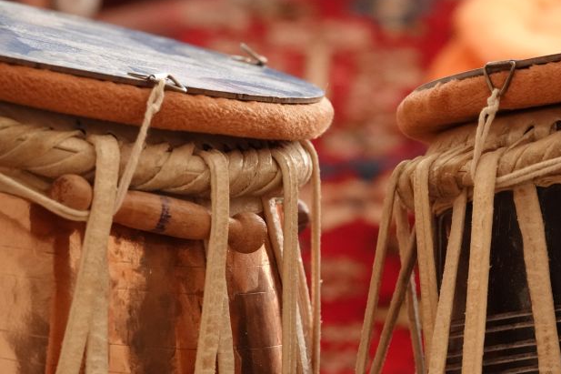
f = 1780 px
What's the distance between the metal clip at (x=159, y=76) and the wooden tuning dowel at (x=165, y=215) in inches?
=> 2.1
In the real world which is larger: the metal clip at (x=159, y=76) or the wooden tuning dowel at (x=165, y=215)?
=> wooden tuning dowel
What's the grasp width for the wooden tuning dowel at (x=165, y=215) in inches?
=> 0.6
